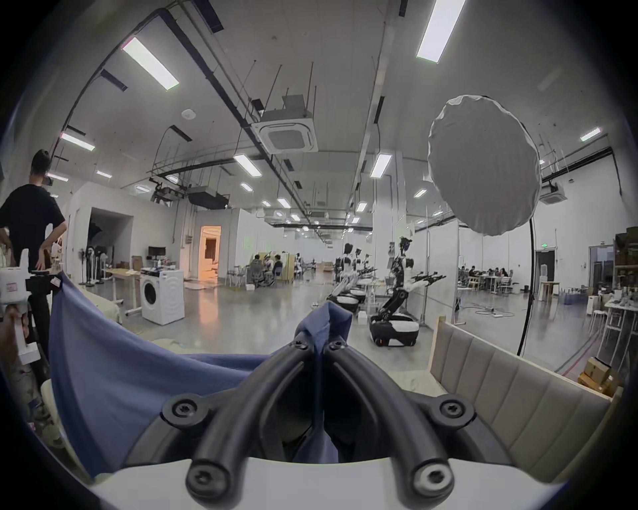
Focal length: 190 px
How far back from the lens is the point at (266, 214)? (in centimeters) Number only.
858.6

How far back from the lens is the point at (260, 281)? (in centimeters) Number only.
693.9

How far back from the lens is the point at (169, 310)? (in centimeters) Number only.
232.2

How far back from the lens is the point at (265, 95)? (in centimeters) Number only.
373.6

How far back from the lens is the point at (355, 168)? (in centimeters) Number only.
740.8

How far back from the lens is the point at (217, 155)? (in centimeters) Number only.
610.5

